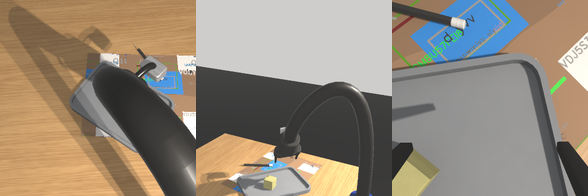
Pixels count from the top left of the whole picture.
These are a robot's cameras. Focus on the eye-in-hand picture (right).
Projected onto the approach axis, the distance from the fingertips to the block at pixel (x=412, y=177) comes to 0.03 meters.
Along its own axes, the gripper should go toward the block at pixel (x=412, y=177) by 0.06 meters to the left and 0.05 meters down.
